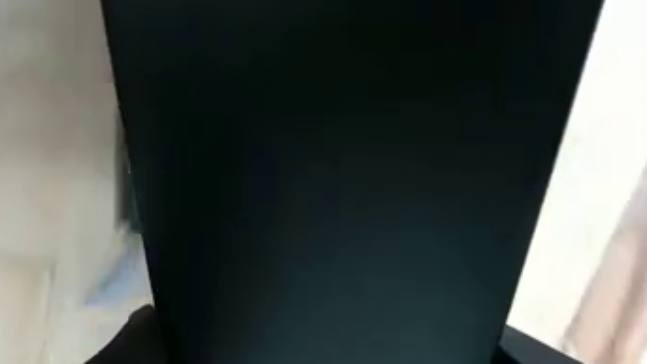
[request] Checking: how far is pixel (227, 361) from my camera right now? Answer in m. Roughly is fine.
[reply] 0.08 meters
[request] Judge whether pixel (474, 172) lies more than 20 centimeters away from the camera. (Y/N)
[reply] N
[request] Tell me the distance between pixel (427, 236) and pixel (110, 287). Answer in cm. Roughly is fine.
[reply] 12 centimeters
